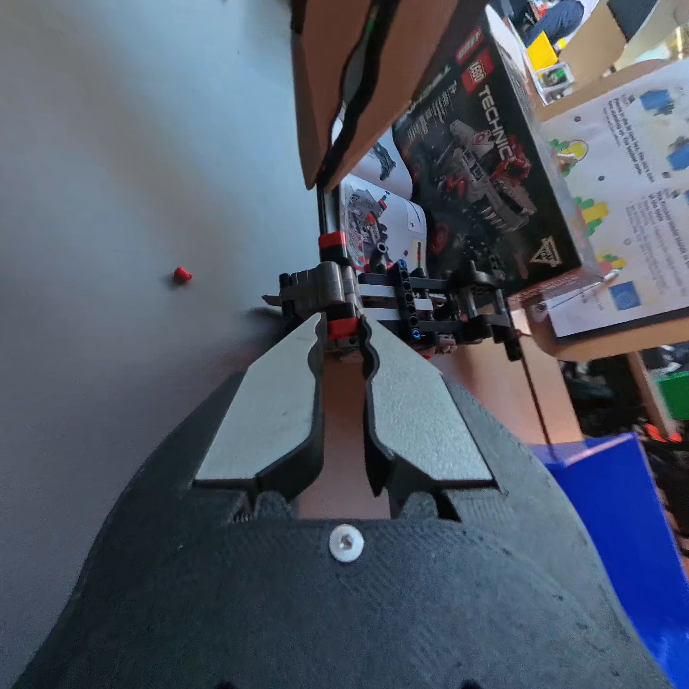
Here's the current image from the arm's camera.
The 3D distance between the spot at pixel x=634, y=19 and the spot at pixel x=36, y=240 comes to 92.6 inches.
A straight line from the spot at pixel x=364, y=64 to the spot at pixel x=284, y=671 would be 8.1 inches long.
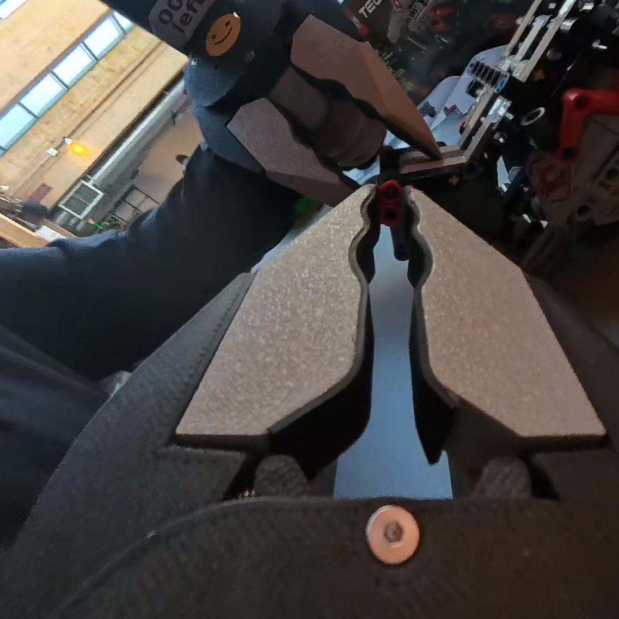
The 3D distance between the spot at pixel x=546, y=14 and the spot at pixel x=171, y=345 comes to 6.1 inches.
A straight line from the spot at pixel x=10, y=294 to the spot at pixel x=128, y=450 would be 15.5 inches long.
